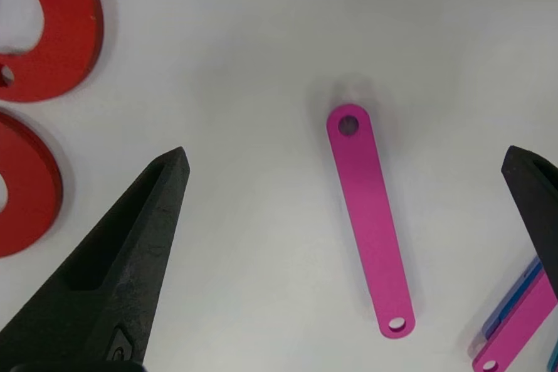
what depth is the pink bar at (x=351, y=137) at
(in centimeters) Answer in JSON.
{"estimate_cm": 18.3}

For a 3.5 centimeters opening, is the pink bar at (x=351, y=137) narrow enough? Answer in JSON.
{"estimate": true}

